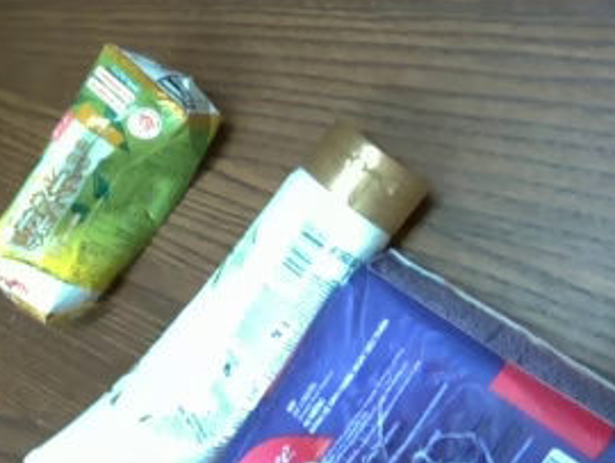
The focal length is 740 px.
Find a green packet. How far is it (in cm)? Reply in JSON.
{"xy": [112, 176], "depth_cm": 35.0}
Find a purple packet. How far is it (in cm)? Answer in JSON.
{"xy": [420, 450], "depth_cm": 24.8}
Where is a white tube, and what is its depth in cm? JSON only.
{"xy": [126, 461], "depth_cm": 31.8}
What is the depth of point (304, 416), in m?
0.27
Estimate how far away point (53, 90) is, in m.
0.42
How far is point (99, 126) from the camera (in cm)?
32.6
